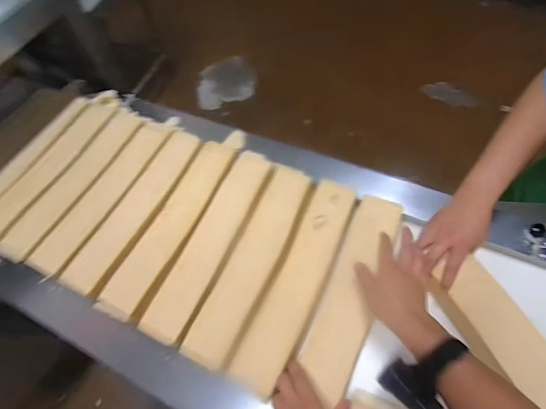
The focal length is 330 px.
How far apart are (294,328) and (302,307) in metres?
0.04

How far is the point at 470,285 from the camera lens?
1.714 ft

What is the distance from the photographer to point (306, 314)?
21.69 inches

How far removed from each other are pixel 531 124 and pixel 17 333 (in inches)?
58.55

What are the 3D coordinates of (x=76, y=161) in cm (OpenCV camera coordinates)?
(-41.7, -9.3, 75.2)

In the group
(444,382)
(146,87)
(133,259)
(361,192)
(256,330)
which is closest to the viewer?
(444,382)

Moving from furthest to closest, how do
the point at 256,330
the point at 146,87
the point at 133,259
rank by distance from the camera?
the point at 146,87, the point at 133,259, the point at 256,330

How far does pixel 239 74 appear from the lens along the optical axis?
7.047ft

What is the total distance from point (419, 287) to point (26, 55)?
1.09 metres

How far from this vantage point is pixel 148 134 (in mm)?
792

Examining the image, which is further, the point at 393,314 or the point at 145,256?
the point at 145,256

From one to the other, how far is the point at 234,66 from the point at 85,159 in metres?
1.58

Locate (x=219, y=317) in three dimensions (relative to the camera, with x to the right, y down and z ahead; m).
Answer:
(-0.085, 0.186, 0.556)

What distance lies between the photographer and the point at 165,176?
73.5cm

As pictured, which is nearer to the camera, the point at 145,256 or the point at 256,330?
the point at 256,330

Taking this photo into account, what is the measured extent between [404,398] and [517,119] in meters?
0.42

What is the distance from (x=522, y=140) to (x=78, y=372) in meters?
1.68

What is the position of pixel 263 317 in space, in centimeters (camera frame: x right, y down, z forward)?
(-1.4, 18.4, 54.8)

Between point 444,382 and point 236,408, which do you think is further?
point 236,408

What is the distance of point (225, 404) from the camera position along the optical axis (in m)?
0.58

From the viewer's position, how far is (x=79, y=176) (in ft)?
2.42

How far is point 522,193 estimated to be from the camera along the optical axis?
2.215ft

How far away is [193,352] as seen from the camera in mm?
534
